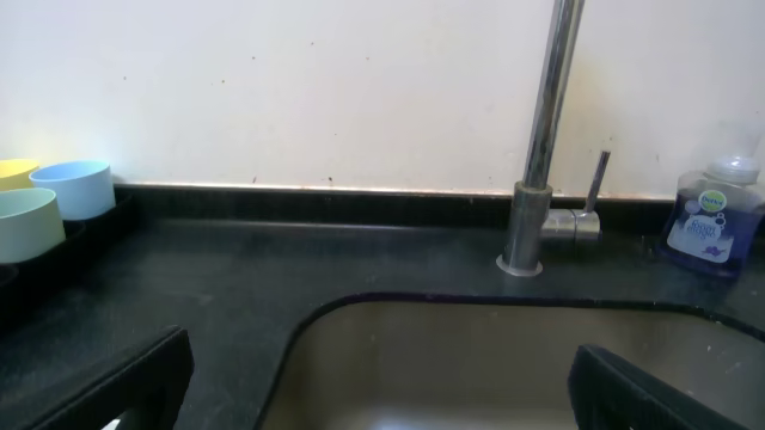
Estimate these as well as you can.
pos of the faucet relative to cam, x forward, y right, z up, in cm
(38.7, 15.9, -0.4)
